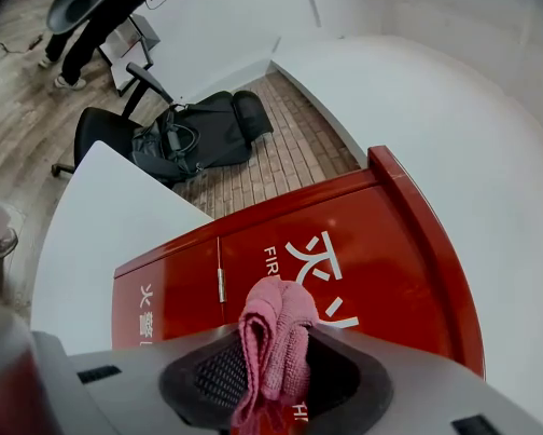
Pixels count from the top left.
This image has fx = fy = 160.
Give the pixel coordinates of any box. (369, 271)
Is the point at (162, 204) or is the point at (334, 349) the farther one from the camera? the point at (162, 204)
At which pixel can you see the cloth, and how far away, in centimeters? (274, 336), 7 centimetres
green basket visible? nope
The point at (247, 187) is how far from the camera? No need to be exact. approx. 87 centimetres
